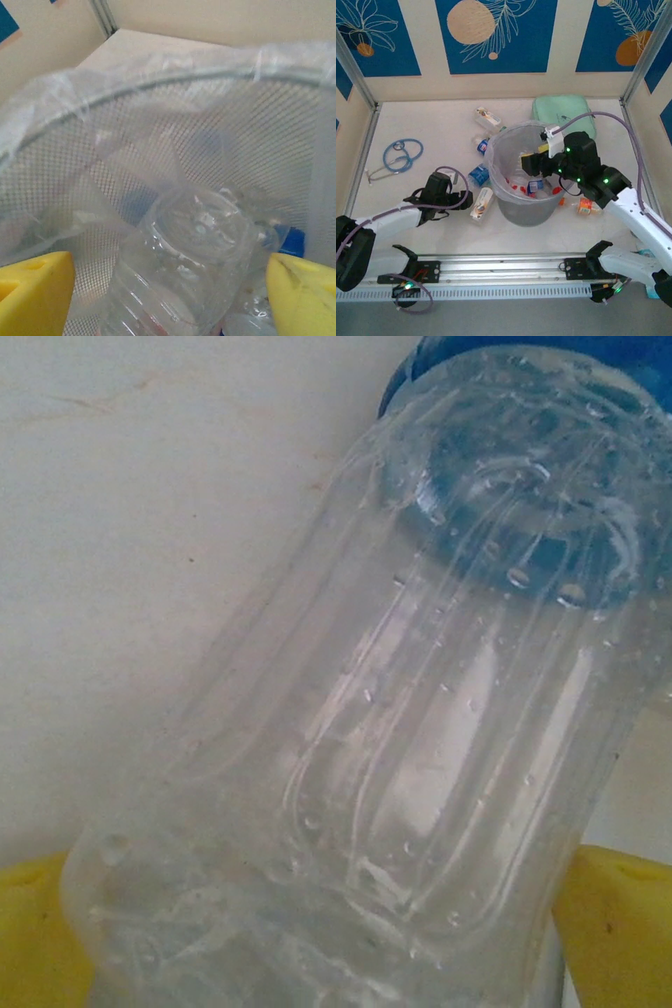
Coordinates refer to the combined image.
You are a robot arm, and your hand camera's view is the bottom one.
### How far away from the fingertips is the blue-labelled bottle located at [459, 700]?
~4.2 cm

